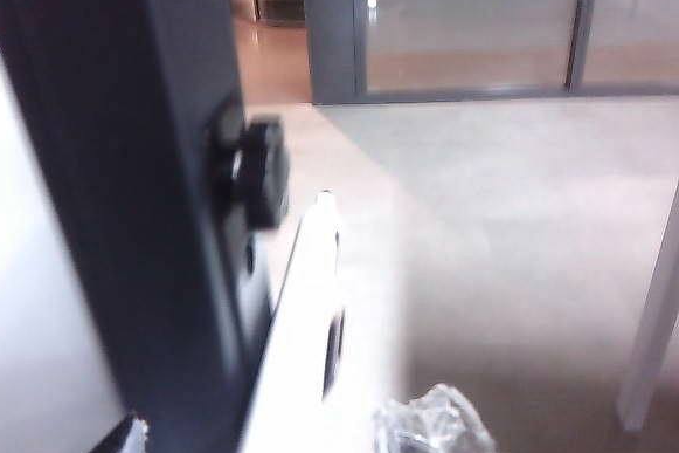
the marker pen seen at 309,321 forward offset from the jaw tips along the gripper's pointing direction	3 cm.
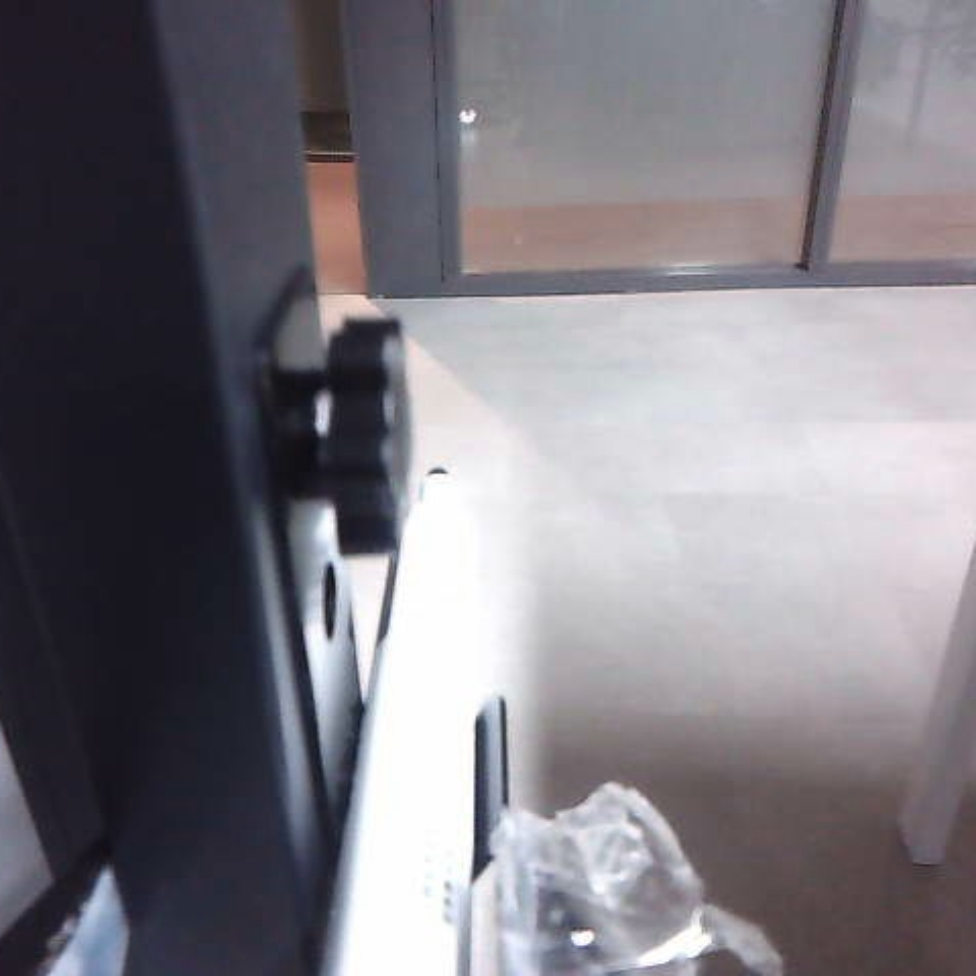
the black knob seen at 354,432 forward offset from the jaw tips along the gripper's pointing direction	1 cm.
